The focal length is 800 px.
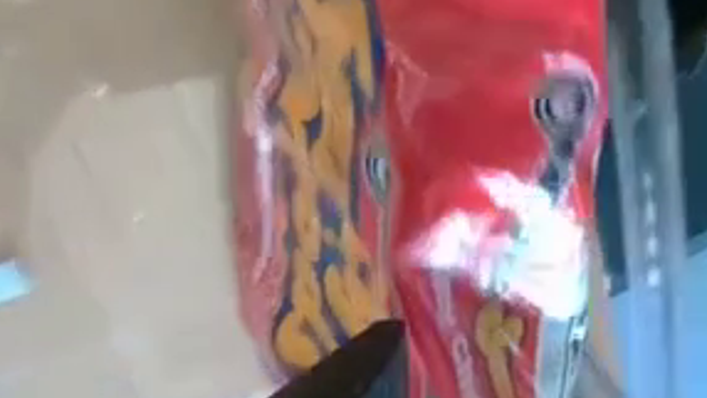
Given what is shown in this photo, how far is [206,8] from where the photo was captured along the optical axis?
0.629ft

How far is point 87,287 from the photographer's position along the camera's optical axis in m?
0.208

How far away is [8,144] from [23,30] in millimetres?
26

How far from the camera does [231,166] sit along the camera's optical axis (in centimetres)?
20.4

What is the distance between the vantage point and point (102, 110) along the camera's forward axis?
19.5 centimetres

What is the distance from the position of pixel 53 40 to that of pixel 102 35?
0.40 inches

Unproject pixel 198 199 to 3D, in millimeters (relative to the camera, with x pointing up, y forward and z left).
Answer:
(0, 206, 37)

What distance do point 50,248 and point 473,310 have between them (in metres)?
0.128

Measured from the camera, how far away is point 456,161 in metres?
0.108

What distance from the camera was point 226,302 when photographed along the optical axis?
216 millimetres

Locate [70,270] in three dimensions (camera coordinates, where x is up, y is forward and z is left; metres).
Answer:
(-0.018, 0.206, 0.067)

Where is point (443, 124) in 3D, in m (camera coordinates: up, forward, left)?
(0.010, 0.110, -0.013)

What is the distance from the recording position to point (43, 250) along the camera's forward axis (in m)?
0.203

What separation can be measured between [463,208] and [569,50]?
25 millimetres

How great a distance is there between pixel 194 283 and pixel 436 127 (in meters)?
0.119

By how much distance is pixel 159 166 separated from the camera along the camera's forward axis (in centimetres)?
20.1

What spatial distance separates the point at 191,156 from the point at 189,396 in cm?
6.7

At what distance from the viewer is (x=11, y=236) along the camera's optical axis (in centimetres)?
20.0
